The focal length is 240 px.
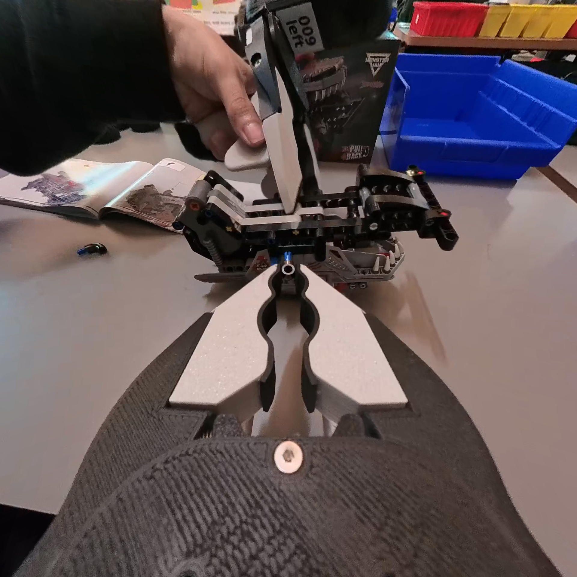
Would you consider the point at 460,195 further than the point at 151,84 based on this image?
Yes

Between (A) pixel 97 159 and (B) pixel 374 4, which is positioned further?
(A) pixel 97 159

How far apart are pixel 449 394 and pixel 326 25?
0.877 feet

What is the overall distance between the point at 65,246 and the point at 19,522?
231 millimetres

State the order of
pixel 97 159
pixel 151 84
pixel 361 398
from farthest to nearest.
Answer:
pixel 97 159, pixel 151 84, pixel 361 398

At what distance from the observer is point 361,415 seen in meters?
0.062

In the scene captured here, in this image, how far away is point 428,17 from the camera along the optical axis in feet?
3.856

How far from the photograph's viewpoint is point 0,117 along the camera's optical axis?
0.631 feet

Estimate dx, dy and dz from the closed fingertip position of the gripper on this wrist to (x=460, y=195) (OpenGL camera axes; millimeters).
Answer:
(235, 113, -178)

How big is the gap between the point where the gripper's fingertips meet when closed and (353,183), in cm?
25.7

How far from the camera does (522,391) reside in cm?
16.6

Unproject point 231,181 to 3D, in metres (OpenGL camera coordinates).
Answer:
(-0.082, 0.155, -0.349)

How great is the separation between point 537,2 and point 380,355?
2460 millimetres

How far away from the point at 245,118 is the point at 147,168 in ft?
0.828

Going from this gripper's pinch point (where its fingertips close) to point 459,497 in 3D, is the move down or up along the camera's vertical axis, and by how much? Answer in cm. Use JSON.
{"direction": "down", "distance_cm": 5.3}

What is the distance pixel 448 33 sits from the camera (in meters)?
1.214

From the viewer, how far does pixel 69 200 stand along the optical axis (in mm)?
295

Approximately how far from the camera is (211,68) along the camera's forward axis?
17.9 cm

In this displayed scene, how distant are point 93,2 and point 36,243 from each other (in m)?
0.221

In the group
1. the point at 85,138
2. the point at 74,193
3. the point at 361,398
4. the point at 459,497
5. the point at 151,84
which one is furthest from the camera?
the point at 74,193

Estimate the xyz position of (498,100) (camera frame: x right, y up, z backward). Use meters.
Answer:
(0.370, 0.331, -0.426)

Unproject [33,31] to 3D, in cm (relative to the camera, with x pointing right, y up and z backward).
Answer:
(-18.0, 18.1, -17.1)

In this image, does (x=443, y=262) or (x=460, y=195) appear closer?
(x=443, y=262)

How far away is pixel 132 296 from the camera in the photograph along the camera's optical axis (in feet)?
0.704

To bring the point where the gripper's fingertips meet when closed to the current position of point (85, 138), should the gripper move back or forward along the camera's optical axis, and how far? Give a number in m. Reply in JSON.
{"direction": "forward", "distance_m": 0.077}

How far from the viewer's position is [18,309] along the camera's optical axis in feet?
0.673

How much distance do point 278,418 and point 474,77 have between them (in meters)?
0.690
